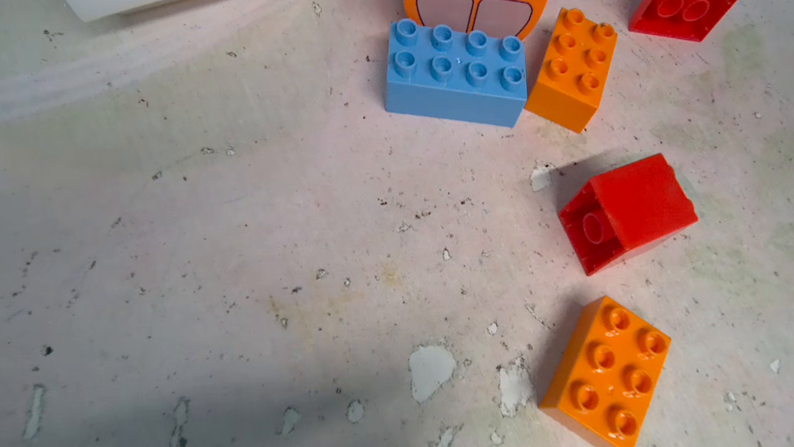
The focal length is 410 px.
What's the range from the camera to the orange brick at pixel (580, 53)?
20.0 cm
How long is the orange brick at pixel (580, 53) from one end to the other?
5.2 cm
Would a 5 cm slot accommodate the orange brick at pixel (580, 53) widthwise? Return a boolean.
true
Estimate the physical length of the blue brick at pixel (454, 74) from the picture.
6.1 cm
